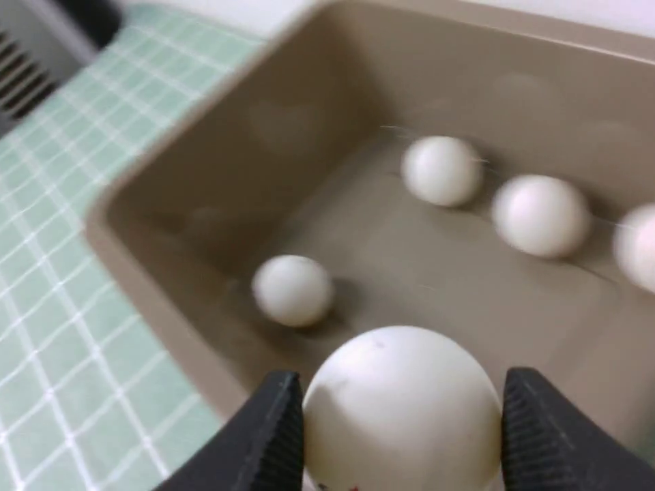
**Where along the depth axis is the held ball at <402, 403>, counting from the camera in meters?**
Roughly 0.100 meters from the viewpoint.

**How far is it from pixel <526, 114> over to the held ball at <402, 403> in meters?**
Estimated: 0.244 meters.

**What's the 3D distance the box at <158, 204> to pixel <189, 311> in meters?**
That's roughly 0.127 meters.

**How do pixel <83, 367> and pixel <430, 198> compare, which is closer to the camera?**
Pixel <430, 198> is in front.

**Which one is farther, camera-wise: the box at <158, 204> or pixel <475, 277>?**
Farther: the box at <158, 204>

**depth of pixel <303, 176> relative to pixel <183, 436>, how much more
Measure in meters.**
Approximately 0.083 meters.

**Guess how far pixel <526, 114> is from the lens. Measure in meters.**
Depth: 0.307 meters.

